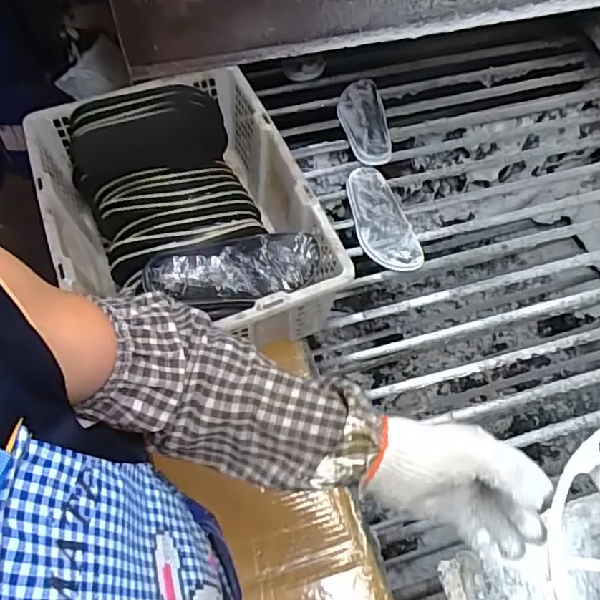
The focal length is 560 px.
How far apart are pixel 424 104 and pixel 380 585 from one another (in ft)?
3.170

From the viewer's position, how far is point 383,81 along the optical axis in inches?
48.82

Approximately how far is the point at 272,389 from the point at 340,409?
0.196ft

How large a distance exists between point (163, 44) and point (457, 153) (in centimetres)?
68.1

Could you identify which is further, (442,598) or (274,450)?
(442,598)

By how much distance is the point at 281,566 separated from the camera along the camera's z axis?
2.206 ft

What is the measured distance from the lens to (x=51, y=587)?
0.270 m

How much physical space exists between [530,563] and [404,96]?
95.2cm

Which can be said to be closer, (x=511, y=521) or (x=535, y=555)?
(x=511, y=521)

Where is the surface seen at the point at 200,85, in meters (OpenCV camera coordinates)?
(-0.166, -0.357, 0.928)

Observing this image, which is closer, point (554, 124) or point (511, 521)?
point (511, 521)

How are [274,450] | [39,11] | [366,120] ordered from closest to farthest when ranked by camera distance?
1. [274,450]
2. [366,120]
3. [39,11]

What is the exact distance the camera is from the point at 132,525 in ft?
1.162

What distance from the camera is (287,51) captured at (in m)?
0.943

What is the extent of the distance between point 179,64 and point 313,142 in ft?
1.104

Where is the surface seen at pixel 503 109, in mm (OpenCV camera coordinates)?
(444, -416, 1215)

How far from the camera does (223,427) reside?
0.476 meters

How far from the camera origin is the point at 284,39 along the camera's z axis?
945 millimetres

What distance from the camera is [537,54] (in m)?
1.309

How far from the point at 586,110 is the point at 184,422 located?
1183mm

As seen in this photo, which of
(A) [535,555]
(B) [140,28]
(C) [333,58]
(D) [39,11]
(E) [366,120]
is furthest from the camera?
(D) [39,11]

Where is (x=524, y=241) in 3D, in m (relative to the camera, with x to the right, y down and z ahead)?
(0.404, -0.105, 1.002)

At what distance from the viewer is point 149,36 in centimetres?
88.6
